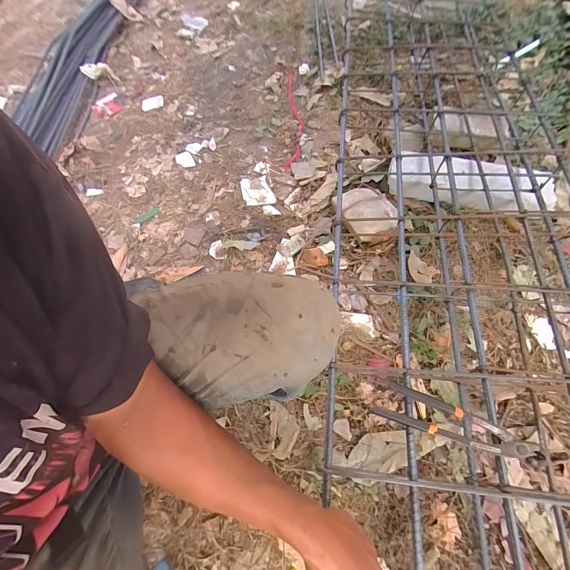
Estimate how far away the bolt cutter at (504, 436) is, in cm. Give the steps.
Opposite edges: (393, 390), (539, 444)
Physical size parallel to the image plane: about 21.4 cm
Size in the image = sqrt((539 - 393)^2 + (444 - 390)^2) = 156 px
Focal length: about 290 px
Depth = focal length * physical size / size in the image = 290 * 21.4 / 156 = 39.8 cm
